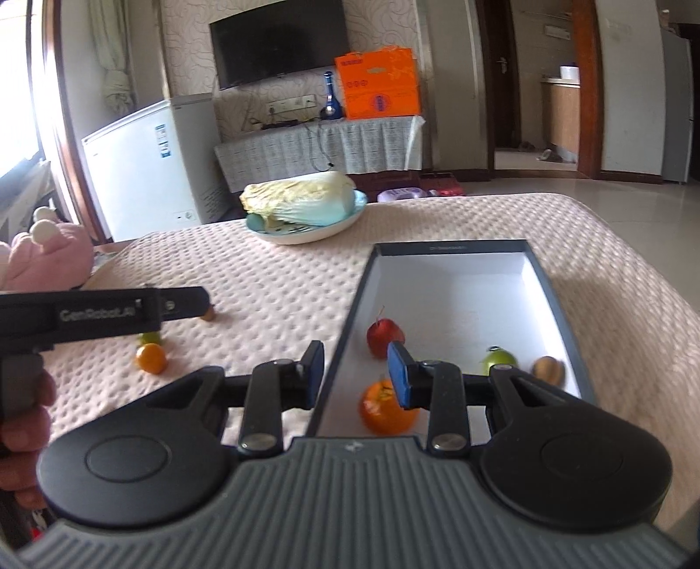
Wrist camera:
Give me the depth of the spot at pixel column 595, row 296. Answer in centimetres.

27.7 centimetres, roughly.

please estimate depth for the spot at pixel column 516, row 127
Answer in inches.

Depth: 112.7 inches.

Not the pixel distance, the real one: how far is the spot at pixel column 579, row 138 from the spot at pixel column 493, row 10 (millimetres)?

My estimate is 1605 millimetres.

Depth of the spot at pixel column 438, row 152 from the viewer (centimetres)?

About 200.6 centimetres.

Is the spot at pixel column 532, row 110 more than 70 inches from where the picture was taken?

Yes

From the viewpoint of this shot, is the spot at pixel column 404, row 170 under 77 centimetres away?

No

